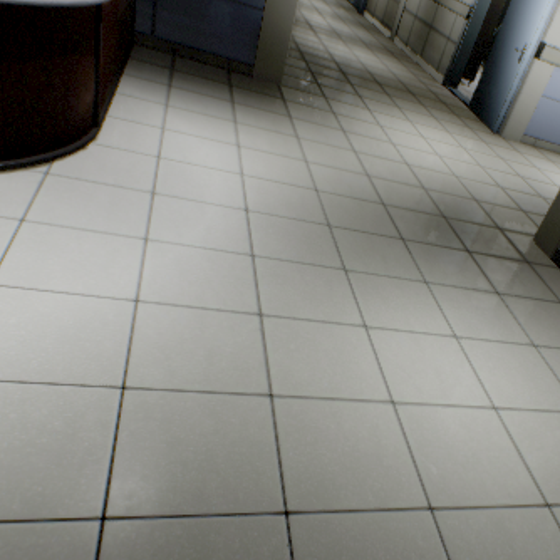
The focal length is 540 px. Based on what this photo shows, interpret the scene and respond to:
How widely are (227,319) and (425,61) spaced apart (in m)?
8.77

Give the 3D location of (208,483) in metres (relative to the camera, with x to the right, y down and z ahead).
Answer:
(-0.21, 0.62, 1.64)

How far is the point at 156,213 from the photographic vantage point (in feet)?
9.76

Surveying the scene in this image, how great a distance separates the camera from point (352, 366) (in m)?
2.25

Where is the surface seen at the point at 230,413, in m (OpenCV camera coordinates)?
(-0.16, 0.47, 1.90)

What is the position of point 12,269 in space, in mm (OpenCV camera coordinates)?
(-1011, -24, 2340)

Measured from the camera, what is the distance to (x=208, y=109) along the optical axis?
458 cm

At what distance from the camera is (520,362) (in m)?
2.55

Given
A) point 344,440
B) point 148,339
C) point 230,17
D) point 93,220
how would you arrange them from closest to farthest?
1. point 344,440
2. point 148,339
3. point 93,220
4. point 230,17

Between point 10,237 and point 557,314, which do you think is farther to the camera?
point 557,314

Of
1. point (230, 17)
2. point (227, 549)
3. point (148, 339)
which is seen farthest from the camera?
point (230, 17)

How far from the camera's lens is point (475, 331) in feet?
8.88

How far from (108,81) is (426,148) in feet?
9.62

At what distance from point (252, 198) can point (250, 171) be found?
1.33 feet

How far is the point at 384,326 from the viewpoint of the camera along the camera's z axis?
8.41ft

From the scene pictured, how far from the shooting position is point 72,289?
2.31 m

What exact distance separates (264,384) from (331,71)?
5.97 m

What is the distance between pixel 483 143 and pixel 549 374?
444cm

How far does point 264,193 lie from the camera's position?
351 cm

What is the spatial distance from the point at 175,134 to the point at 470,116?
16.2 feet

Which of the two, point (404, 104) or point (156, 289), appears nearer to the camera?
point (156, 289)

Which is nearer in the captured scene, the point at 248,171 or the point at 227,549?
the point at 227,549

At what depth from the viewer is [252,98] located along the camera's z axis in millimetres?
5183
